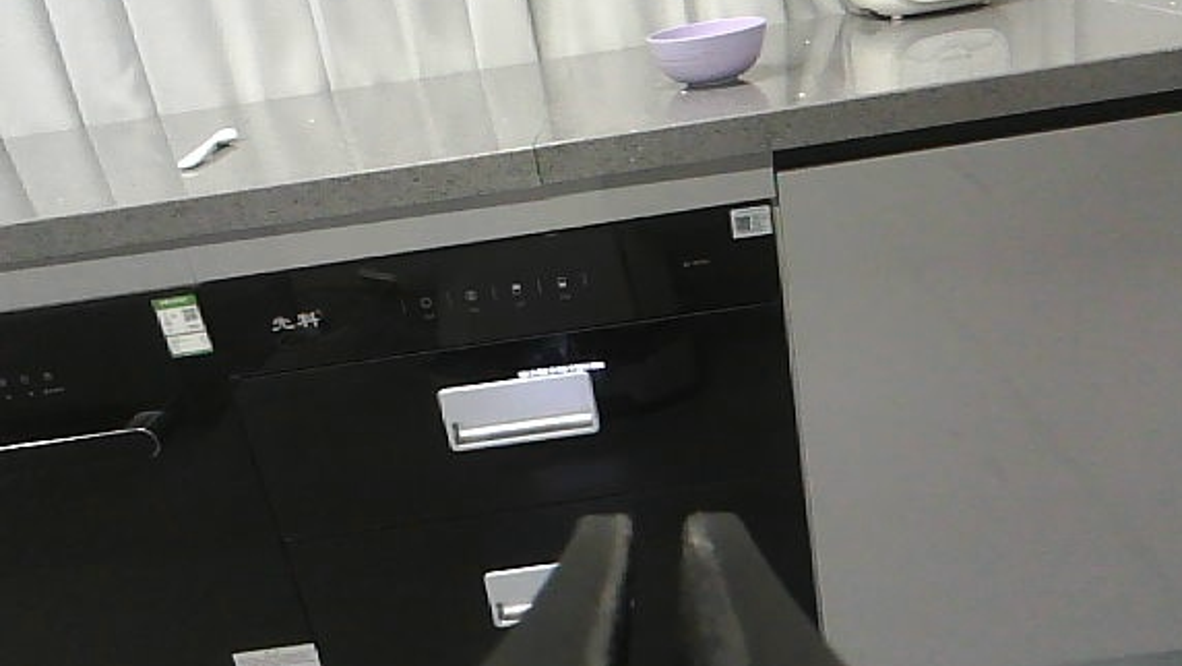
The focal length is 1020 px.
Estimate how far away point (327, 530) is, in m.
1.154
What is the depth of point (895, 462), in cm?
112.4
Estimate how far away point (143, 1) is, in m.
1.530
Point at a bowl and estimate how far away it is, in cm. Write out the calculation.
Position in the image: (705, 54)
Edge pixels: (656, 60), (760, 45)
Size in the image = √((760 − 656)² + (60 − 45)²) = 105 px
Physical size ≈ 11.3 cm
Distance = focal length × physical size ÷ size in the image = 1020 × 11.3 ÷ 105 = 109.8 cm
